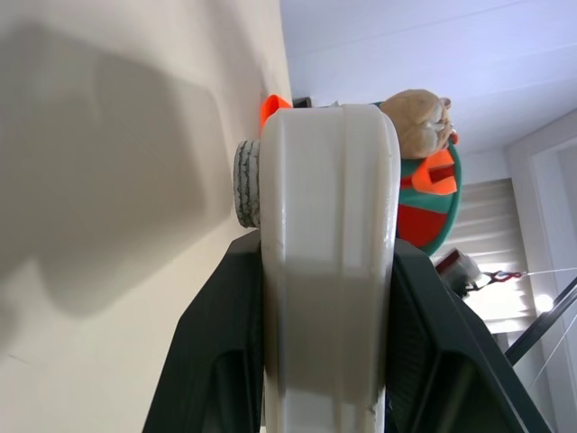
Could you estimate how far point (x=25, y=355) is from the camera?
9.6 centimeters.
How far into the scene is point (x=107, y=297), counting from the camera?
12.5 centimeters.
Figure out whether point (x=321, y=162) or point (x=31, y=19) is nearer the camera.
Point (x=321, y=162).
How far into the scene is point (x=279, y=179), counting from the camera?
6.8 centimeters.
